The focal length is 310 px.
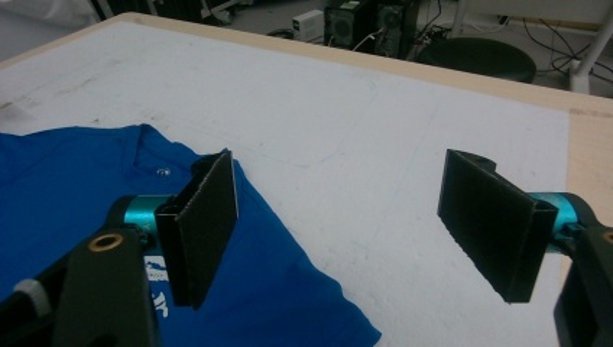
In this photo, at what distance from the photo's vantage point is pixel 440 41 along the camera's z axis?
3.164 ft

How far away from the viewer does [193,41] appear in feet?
1.803

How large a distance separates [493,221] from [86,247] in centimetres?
9.8

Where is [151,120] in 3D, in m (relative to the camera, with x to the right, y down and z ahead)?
(-0.188, -0.065, 0.381)

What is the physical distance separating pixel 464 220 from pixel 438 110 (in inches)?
11.30

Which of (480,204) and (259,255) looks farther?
(259,255)

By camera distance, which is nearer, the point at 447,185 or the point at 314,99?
the point at 447,185

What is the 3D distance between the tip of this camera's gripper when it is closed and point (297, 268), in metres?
0.121

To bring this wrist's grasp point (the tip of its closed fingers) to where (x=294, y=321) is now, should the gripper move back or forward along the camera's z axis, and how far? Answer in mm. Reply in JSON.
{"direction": "forward", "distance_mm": 83}

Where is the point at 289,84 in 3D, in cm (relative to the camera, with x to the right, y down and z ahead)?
(-2.0, -11.7, 41.1)

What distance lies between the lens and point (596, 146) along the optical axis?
302 mm

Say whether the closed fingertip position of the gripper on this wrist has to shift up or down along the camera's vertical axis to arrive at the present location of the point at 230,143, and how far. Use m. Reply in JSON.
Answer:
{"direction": "up", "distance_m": 0.041}

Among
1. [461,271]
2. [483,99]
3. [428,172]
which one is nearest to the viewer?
[461,271]

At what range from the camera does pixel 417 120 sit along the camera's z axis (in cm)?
34.0

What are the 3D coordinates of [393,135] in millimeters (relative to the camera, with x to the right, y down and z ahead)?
(92, -41, 326)

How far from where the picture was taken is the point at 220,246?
0.317 ft

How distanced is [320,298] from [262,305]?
0.038 meters

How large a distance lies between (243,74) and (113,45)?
0.996 ft

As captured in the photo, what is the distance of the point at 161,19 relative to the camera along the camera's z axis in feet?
2.200

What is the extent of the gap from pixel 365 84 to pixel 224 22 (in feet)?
7.691

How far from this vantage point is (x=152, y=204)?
0.082 metres

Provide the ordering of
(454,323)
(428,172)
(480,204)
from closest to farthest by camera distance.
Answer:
(480,204)
(454,323)
(428,172)

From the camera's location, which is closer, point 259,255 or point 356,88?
point 259,255

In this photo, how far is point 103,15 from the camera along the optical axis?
1789 mm

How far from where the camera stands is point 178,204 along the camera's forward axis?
0.257ft

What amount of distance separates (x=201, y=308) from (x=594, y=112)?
0.438 m

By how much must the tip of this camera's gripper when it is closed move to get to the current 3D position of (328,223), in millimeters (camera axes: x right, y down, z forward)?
(10, 32, 144)
